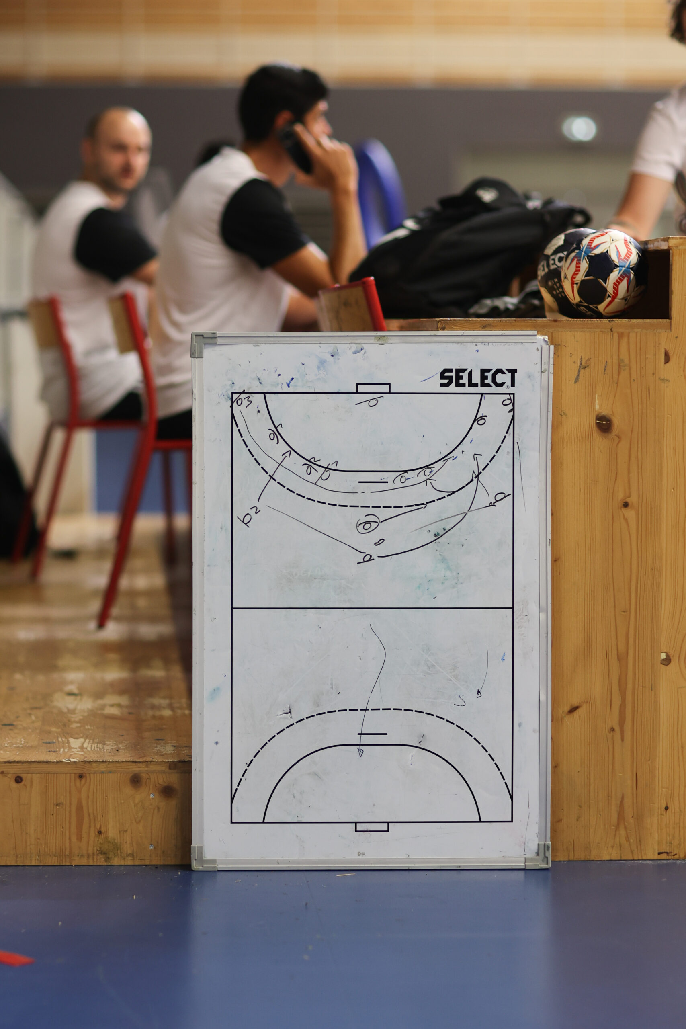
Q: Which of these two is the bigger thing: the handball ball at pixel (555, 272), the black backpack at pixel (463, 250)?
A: The black backpack.
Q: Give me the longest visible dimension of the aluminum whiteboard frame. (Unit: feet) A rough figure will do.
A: 3 feet.
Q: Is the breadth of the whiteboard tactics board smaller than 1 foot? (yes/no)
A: No.
